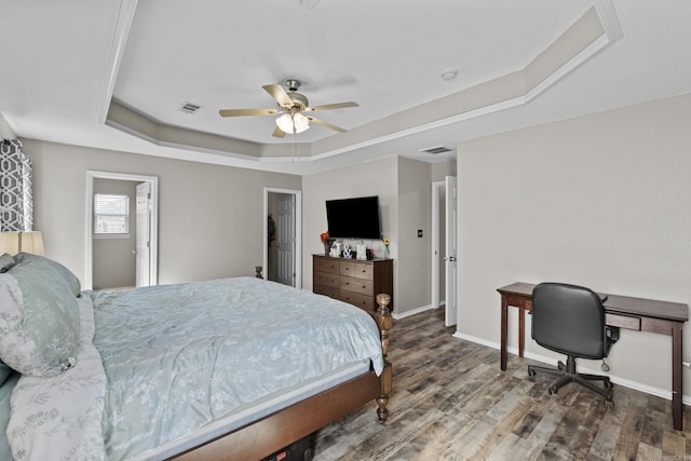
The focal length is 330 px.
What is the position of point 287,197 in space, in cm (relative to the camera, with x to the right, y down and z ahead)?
(-119, -69, 670)

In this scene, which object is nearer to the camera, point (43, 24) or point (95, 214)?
point (43, 24)

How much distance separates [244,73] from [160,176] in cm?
287

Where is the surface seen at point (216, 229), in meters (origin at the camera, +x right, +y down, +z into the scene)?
(-2.15, -0.02, 5.43)

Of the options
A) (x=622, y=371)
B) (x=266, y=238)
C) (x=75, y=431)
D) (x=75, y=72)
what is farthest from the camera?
(x=266, y=238)

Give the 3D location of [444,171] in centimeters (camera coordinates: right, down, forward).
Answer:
(157, -94, 518)

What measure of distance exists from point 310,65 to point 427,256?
3.52 m

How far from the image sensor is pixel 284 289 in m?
3.00

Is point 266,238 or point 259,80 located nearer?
point 259,80

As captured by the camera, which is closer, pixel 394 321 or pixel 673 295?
pixel 673 295

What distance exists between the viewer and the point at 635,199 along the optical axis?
2.79 m

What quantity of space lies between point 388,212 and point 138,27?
11.8ft

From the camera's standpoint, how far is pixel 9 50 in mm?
1998

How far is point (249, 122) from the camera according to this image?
13.6ft

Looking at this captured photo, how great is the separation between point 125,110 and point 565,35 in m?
4.19

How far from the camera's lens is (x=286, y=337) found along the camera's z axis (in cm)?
189

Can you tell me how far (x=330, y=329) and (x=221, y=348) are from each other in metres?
0.68

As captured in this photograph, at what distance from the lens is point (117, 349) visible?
161 cm

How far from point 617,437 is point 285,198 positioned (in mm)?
5891

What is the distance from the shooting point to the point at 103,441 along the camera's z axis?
3.95 feet

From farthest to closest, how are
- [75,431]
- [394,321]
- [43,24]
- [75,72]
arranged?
1. [394,321]
2. [75,72]
3. [43,24]
4. [75,431]

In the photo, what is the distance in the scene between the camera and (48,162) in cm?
405

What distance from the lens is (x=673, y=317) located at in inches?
88.4
